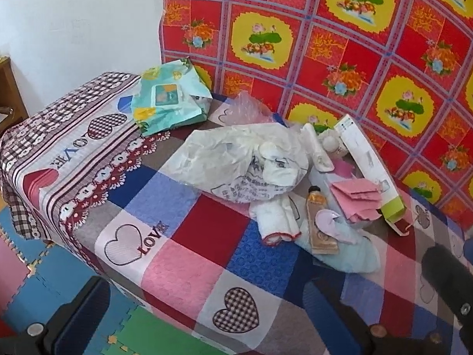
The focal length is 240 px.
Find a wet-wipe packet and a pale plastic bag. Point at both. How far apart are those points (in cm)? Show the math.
Wet-wipe packet: at (172, 98), depth ≈ 42.5 cm
Pale plastic bag: at (250, 163), depth ≈ 28.3 cm
Gap in the image plane ≈ 20.0 cm
Depth gap = 42.5 − 28.3 = 14.2 cm
Total distance = √(gap in the image plane² + depth gap²) = √(20.0² + 14.2²) = 24.5 cm
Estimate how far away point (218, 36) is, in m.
0.376
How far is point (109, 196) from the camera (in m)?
0.299
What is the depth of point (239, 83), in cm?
44.3
